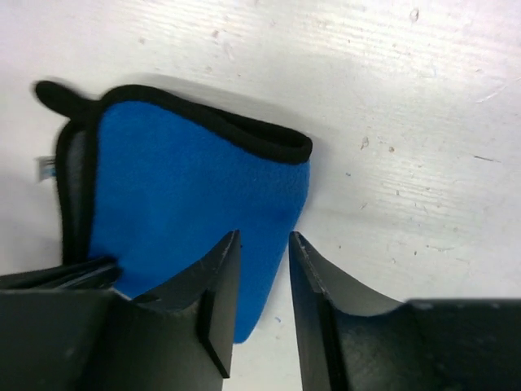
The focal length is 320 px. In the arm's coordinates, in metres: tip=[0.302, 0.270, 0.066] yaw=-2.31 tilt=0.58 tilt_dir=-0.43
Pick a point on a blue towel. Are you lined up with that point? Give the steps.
Blue towel: at (183, 173)
Spot straight below the gripper: (278, 208)
Offset right in the picture ≈ -0.059 m
Offset up in the picture ≈ 0.019 m
Picture right, in the arm's axes = (cos(yaw), sin(yaw)) = (cos(-2.31), sin(-2.31)) = (-0.674, -0.739)
Picture up, in the arm's axes = (-sin(yaw), cos(yaw)) = (0.739, -0.674)
Move = offset right × picture right + offset up × picture up = -0.059 × (-0.674, -0.739) + 0.019 × (0.739, -0.674) = (0.054, 0.031) m
New position = tip + move = (0.302, 0.270) + (0.054, 0.031) = (0.356, 0.301) m
Length of the move = √(0.054² + 0.031²) = 0.062 m
Lined up (within 0.02 m)? 0.062 ≥ 0.02, so no
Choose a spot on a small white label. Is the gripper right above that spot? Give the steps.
Small white label: at (45, 162)
Spot straight below the gripper: (278, 208)
Offset right in the picture ≈ -0.169 m
Offset up in the picture ≈ 0.019 m
Picture right, in the arm's axes = (cos(yaw), sin(yaw)) = (cos(-2.31), sin(-2.31)) = (-0.674, -0.739)
Picture up, in the arm's axes = (-sin(yaw), cos(yaw)) = (0.739, -0.674)
Move = offset right × picture right + offset up × picture up = -0.169 × (-0.674, -0.739) + 0.019 × (0.739, -0.674) = (0.128, 0.112) m
New position = tip + move = (0.302, 0.270) + (0.128, 0.112) = (0.430, 0.382) m
Length of the move = √(0.128² + 0.112²) = 0.170 m
Lined up (within 0.02 m)? 0.170 ≥ 0.02, so no
